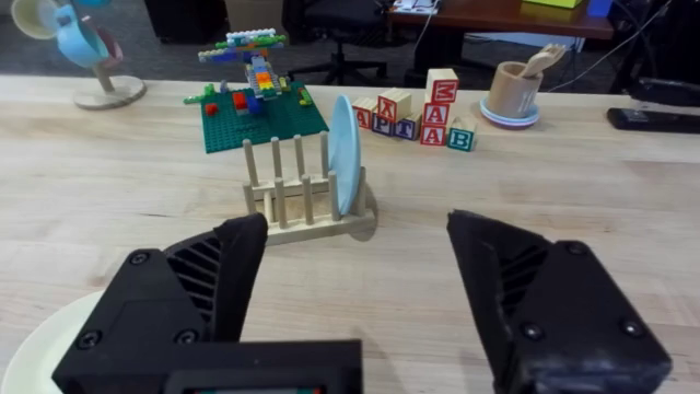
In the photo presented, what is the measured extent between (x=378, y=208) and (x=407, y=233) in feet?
0.148

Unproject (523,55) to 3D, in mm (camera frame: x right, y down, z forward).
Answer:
(1142, -922, 2713)

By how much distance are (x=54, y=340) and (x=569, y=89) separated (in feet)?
8.263

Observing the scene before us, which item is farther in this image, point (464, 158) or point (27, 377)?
point (464, 158)

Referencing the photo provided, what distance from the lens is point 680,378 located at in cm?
28.4

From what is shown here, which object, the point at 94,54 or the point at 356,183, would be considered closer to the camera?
the point at 356,183

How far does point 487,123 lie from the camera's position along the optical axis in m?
0.554

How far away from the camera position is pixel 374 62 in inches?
96.70

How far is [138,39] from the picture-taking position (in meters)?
3.036

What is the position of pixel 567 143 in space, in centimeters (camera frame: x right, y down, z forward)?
(27.3, -6.1, 51.5)

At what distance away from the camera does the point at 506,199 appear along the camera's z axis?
432 millimetres

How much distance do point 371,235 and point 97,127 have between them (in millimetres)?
422

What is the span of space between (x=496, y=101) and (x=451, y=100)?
0.101 m

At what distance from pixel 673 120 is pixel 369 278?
484 mm

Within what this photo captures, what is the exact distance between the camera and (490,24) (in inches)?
48.91

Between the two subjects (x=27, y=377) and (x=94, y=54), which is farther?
(x=94, y=54)

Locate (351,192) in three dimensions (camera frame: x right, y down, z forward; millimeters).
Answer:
(-3, 1, 340)

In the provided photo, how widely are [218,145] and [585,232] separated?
0.430 meters

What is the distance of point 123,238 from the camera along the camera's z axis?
1.276 ft

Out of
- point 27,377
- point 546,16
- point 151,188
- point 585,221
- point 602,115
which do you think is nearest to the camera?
point 27,377

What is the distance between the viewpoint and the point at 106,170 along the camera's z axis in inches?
18.65

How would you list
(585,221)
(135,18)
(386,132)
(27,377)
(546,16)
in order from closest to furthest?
1. (27,377)
2. (585,221)
3. (386,132)
4. (546,16)
5. (135,18)

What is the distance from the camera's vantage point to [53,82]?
2.147 feet
